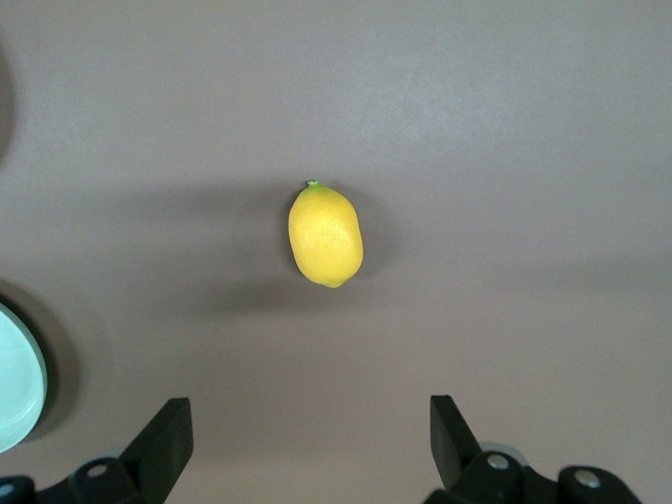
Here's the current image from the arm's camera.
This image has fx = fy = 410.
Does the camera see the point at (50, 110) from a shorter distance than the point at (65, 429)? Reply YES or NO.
YES
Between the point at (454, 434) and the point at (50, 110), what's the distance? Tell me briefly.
0.415 metres
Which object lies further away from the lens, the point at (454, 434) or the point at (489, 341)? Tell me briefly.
The point at (489, 341), by depth.
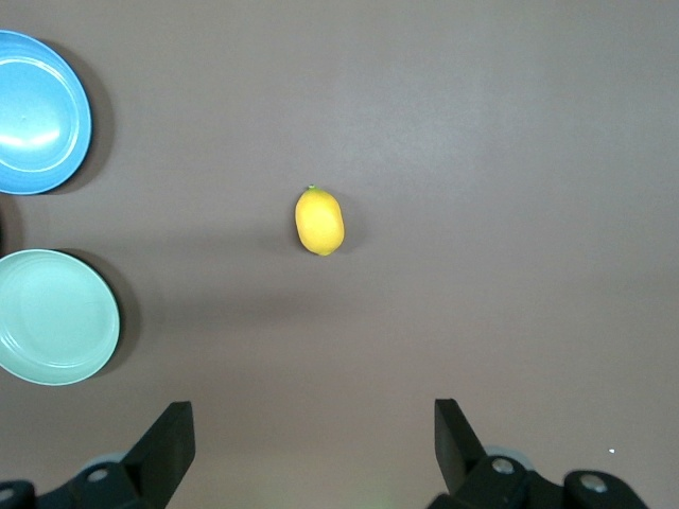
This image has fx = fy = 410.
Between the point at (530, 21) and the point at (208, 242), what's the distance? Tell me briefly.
0.519 metres
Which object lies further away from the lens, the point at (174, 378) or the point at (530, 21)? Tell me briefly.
The point at (174, 378), by depth.
